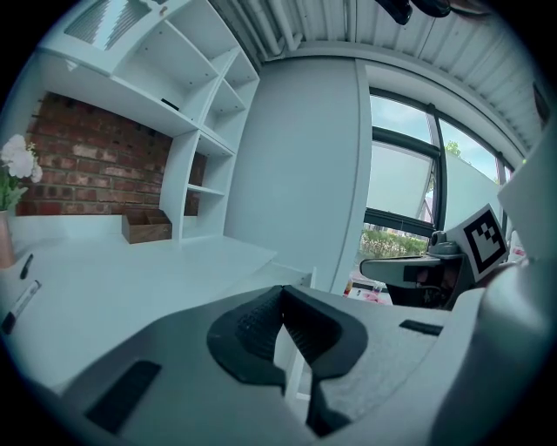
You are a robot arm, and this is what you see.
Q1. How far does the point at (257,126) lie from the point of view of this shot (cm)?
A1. 101.6 centimetres

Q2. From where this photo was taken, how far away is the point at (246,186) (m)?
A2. 1.045 metres

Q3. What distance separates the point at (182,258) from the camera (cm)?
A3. 38.6 centimetres

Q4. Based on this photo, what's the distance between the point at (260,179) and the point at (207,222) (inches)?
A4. 20.1 inches

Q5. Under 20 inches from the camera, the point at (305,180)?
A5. no

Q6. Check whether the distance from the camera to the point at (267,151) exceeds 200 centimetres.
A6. no

